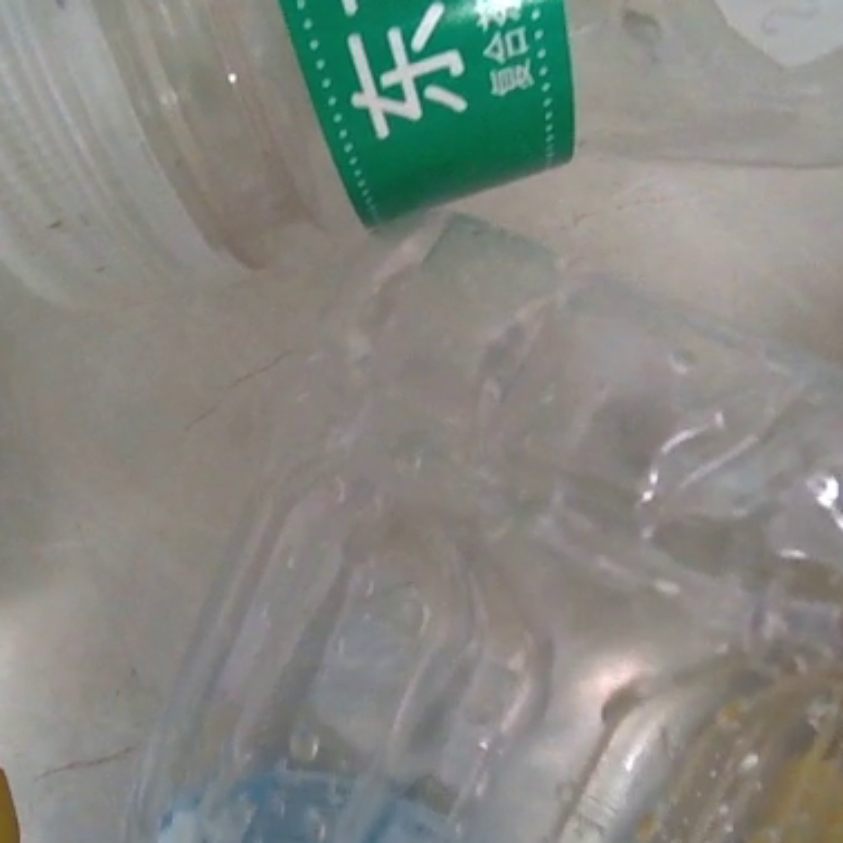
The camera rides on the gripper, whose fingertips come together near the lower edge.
How far is the green-labelled bottle at (341, 95) from the end of the gripper fingers? (in centimeters) Return JSON.
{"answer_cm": 6.9}

